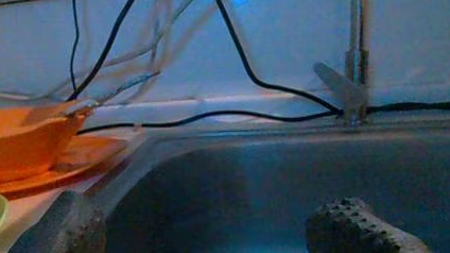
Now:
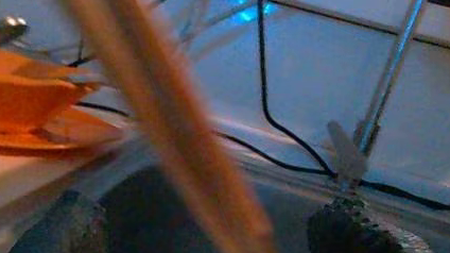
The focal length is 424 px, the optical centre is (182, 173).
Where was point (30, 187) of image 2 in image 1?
hidden
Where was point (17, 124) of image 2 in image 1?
[33, 167]
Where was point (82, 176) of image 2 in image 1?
[97, 192]
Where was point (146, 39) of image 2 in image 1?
moved
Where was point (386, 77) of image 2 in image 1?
[355, 1]
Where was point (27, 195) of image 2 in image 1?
hidden
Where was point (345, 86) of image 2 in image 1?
[322, 25]
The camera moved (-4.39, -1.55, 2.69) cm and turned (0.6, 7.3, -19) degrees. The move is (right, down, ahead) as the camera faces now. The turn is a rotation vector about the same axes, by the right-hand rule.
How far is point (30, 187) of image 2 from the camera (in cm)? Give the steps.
In image 1: hidden, so can't triangulate
Depth by eye ≈ 28.5 cm
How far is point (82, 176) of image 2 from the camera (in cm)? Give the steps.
In image 1: (97, 192)
Lens distortion: small
With the camera's turn undone = (97, 192) rotated by (-0.6, -7.3, 19) degrees = (38, 158)
Parallax in x = 38 − 82 = -44 px
Pixels from centre = 38 − 182 = -144 px
Depth = (focal length × move right − pixels from centre × move ahead) ÷ parallax = (424 × (-4.39) − (-144) × 2.69) ÷ (-44) = (-1861.36 − (-387.36)) ÷ (-44) = -1474 ÷ (-44) = 33.5 cm
